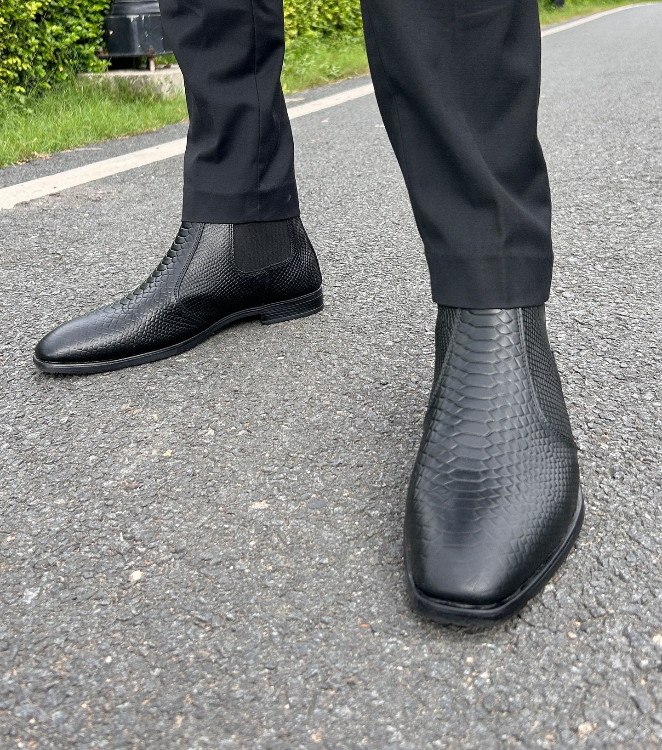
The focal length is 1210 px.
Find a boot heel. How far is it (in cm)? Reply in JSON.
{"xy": [293, 308], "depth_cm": 118.7}
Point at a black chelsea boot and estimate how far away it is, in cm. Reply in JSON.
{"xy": [490, 469], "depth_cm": 85.9}
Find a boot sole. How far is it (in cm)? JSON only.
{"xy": [174, 349], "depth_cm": 112.0}
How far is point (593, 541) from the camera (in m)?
0.87
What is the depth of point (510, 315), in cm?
89.2
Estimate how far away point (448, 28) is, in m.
0.86
